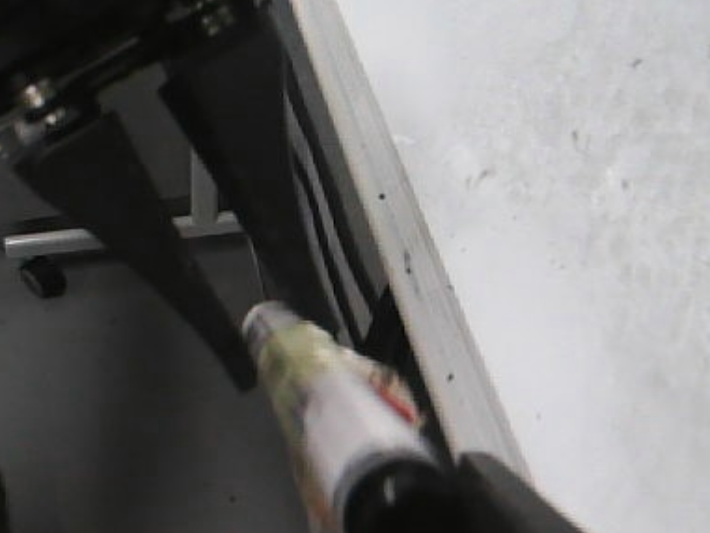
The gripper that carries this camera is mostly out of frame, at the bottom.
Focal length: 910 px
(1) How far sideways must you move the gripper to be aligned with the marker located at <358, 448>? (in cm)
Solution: right 1.6 centimeters
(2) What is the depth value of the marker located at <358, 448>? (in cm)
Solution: 11.2 centimeters
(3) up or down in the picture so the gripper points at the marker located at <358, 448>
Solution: up
